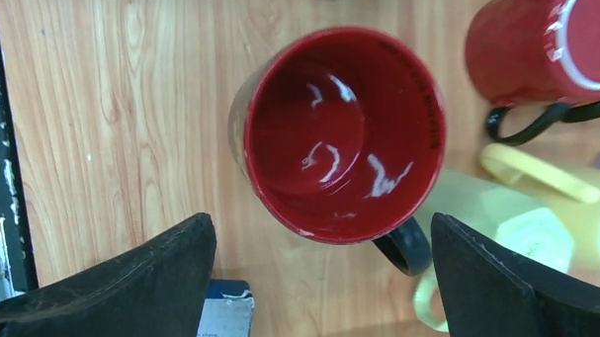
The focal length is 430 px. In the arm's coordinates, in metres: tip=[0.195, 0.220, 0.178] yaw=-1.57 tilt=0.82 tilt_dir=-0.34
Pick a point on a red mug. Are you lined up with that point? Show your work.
Red mug: pixel (558, 35)
Where the gripper would land if lowered straight down: (279, 205)
Offset right in the image ≈ 0.181 m
Offset up in the image ≈ 0.091 m
Image right, in the arm's axes = (cos(yaw), sin(yaw)) = (cos(-1.57), sin(-1.57)) = (0.001, -1.000)
Image up, in the arm's axes = (-sin(yaw), cos(yaw)) = (1.000, 0.001)
Move = offset right * image right + offset up * image up = 0.181 * (0.001, -1.000) + 0.091 * (1.000, 0.001) = (0.091, -0.181) m
Goal = tip + move = (0.195, 0.220) + (0.091, -0.181) = (0.286, 0.039) m
Length of the move = sqrt(0.091^2 + (-0.181)^2) = 0.203 m
Lined up (within 0.02 m)? 0.203 >= 0.02, so no
